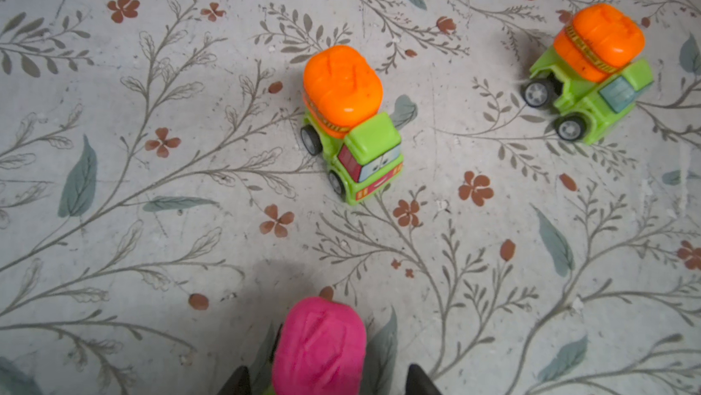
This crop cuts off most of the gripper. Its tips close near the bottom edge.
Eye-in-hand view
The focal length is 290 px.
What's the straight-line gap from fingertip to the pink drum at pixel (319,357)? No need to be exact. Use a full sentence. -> The distance separating the pink drum at pixel (319,357) from the fingertips is 2 cm.
